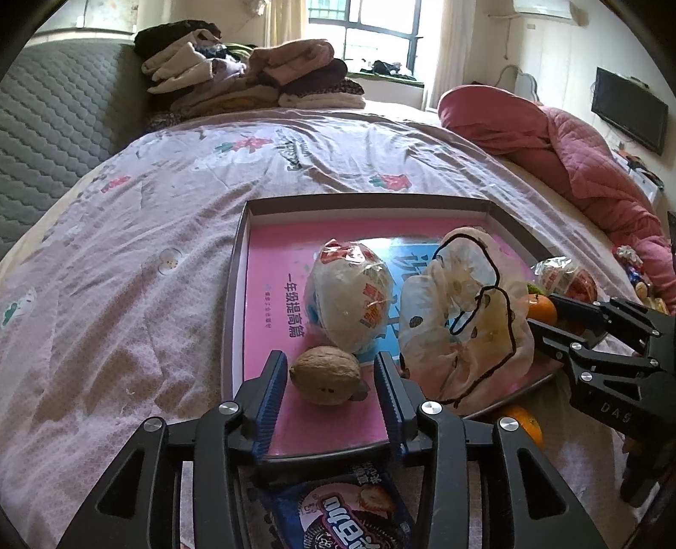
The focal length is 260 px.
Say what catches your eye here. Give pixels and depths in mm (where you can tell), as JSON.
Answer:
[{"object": "shallow tray", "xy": [235, 296], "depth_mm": 163}, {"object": "pink quilt", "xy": [572, 151]}, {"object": "crumpled pale bag", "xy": [465, 322], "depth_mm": 141}, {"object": "cookie packet", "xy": [350, 513], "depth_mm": 74}, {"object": "brown walnut", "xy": [327, 375], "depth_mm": 114}, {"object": "white-and-red wrapped snack", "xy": [350, 296], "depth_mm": 134}]

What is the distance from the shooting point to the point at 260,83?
0.91m

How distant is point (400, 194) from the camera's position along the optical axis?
0.28m

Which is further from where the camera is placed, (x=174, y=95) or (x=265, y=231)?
(x=174, y=95)

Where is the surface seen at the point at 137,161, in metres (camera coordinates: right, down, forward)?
(-0.437, -0.257, 0.413)

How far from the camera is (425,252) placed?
24.3 centimetres

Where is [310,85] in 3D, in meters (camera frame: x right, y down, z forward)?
(-0.109, -0.804, 0.904)

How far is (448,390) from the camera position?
0.12 m

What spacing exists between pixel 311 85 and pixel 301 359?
115.6cm

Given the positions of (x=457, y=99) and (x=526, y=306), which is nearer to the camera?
(x=526, y=306)

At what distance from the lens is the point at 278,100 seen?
94.7 cm

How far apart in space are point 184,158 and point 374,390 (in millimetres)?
501

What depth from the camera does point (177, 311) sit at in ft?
0.56

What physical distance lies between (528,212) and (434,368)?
15.95 inches

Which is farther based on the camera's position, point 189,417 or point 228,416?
point 189,417

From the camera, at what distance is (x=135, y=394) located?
118 mm

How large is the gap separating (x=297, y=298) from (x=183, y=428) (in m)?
0.13

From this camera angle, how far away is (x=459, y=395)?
112 mm
